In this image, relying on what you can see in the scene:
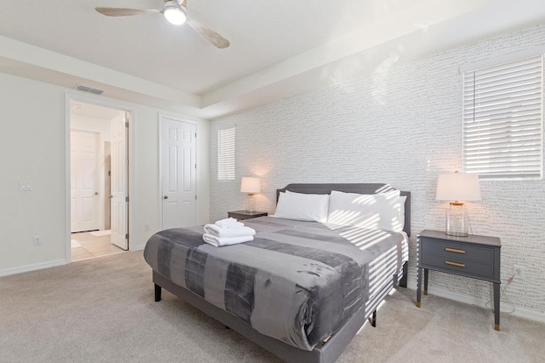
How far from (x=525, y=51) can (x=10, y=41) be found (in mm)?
5229

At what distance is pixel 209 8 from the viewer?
237 cm

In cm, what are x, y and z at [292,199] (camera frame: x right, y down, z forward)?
(28, 25, 359)

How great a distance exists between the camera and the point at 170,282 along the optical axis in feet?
7.61

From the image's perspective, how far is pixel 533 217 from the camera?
7.37 ft

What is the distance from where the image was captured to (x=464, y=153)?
8.50 feet

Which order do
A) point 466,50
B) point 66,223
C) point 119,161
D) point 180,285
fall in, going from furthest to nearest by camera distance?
point 119,161
point 66,223
point 466,50
point 180,285

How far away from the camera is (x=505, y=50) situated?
2.37 m

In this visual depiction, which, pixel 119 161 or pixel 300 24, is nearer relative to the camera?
pixel 300 24

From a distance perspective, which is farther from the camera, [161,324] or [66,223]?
[66,223]

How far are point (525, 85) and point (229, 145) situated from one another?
4.32 m

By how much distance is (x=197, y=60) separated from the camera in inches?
133

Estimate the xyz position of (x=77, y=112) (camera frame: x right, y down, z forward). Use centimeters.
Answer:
(-425, -150, 555)

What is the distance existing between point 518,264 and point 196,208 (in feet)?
16.3

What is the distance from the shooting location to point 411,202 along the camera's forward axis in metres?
2.89

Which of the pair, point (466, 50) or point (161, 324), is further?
point (466, 50)

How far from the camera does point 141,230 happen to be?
455 centimetres

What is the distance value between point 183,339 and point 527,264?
3.00 m

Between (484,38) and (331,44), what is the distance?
145cm

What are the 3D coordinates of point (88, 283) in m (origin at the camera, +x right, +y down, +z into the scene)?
(-2.14, 1.19, 2.98)

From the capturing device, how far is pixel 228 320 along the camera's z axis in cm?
177

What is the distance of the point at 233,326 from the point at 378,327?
3.94 ft

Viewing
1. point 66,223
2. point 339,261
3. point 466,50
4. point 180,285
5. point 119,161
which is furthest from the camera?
point 119,161
